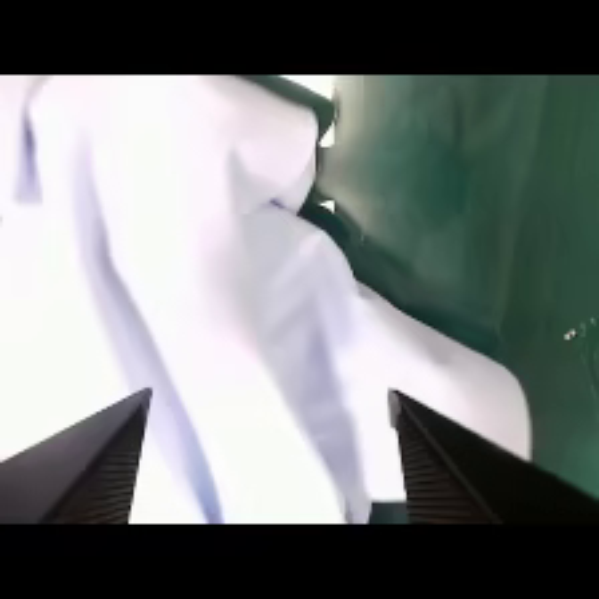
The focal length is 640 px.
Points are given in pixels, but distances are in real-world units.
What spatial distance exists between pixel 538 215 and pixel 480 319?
1.81 inches

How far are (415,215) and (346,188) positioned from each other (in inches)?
1.12

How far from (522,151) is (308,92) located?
0.263ft

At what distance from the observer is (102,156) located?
0.816 feet

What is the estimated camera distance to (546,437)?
0.270m

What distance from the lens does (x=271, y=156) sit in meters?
0.241

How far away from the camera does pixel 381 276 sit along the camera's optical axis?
25.6 centimetres

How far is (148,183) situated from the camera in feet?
0.806

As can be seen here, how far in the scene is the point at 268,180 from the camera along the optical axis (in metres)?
0.244

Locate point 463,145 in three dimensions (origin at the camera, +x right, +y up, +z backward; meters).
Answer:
(0.067, 0.060, -0.233)

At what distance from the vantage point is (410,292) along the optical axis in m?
0.256

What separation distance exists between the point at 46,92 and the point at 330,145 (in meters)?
0.111

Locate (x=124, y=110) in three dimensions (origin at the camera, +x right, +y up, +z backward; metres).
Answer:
(-0.059, 0.075, -0.243)

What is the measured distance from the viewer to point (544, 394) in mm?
263

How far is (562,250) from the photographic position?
0.240 meters

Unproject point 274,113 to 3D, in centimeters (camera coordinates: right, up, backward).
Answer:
(-0.2, 7.3, -23.8)

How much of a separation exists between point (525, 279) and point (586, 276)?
0.072 ft

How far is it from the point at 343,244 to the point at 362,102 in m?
0.054
